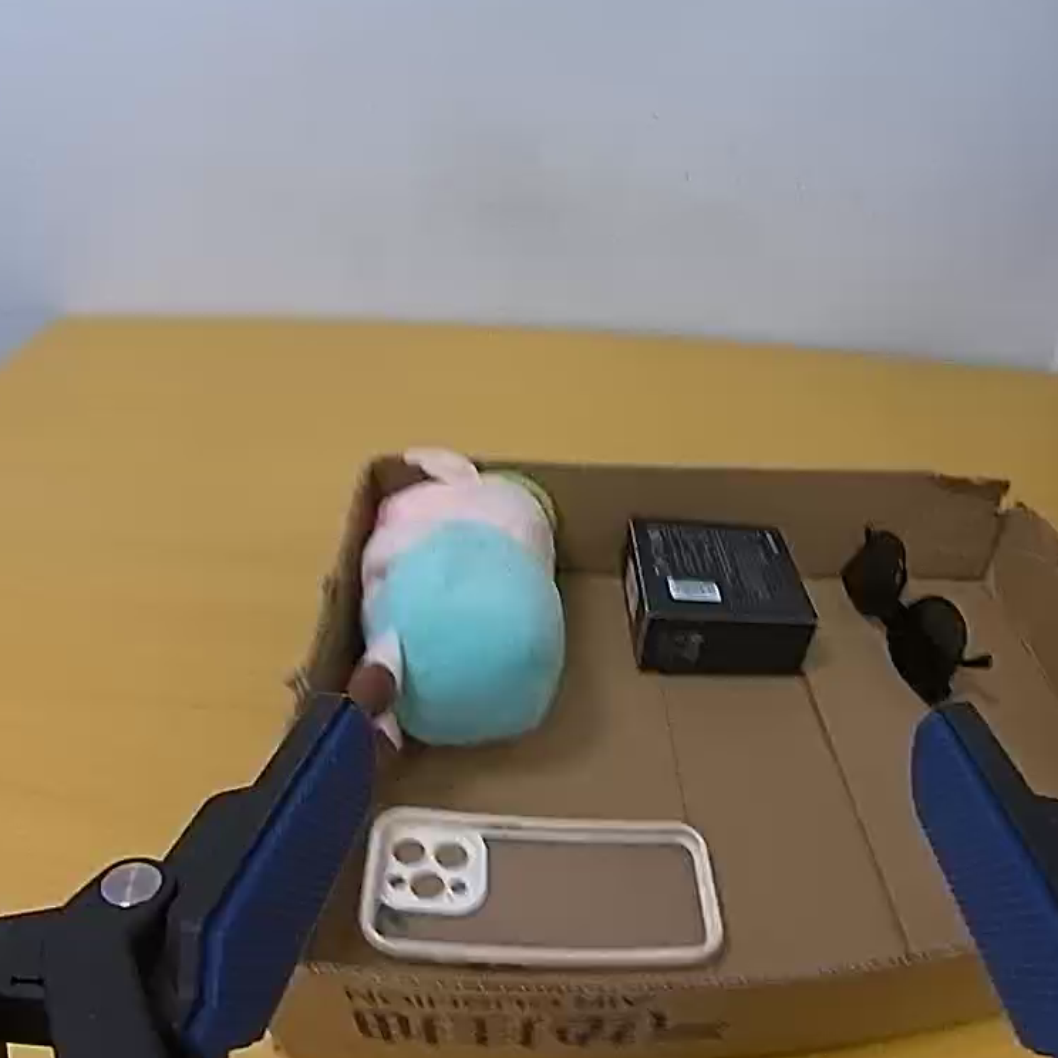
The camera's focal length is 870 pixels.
toward the black box at <718, 597>, the camera-relative depth direction for the cardboard box at <845, 943>: farther
For the cardboard box at <845, 943> versus the black box at <718, 597> in the camera frame, the vertical direction is down.
the way the cardboard box at <845, 943> has to move sideways to be horizontally centred in the shot: left.
